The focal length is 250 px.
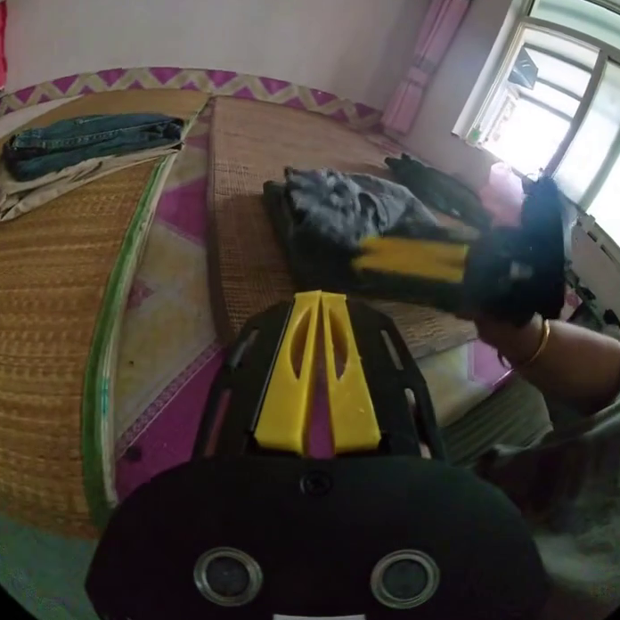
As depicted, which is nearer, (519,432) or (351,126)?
(519,432)

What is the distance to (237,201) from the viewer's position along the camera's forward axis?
398 mm

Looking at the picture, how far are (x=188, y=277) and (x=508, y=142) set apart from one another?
6.483 feet

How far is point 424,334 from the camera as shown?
1.054 feet

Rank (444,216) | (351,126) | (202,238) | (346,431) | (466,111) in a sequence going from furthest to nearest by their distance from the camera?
1. (351,126)
2. (466,111)
3. (444,216)
4. (202,238)
5. (346,431)

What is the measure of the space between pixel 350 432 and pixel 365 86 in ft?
7.776

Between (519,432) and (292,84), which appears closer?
(519,432)

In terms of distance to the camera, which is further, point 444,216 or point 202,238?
point 444,216

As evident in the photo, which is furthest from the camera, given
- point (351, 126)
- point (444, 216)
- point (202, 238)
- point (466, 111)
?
point (351, 126)

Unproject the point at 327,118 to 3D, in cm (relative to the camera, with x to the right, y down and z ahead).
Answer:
(10.9, -142.6, 154.3)

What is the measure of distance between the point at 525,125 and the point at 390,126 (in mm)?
1036

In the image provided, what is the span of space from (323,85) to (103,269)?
82.76 inches

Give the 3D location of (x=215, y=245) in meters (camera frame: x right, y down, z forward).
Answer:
(-0.129, -0.085, 0.321)

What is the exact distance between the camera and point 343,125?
1.482 meters

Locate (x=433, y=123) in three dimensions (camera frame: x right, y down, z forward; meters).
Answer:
(0.904, -1.377, 1.405)

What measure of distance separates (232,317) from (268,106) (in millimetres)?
1672

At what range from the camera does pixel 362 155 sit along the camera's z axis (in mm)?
935

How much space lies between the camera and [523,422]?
17.03 inches

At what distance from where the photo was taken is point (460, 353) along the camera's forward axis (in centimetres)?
33.0

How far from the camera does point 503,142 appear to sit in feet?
3.704

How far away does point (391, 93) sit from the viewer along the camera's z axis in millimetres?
1568

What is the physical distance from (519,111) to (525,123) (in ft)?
0.322

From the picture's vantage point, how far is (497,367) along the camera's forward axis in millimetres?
331
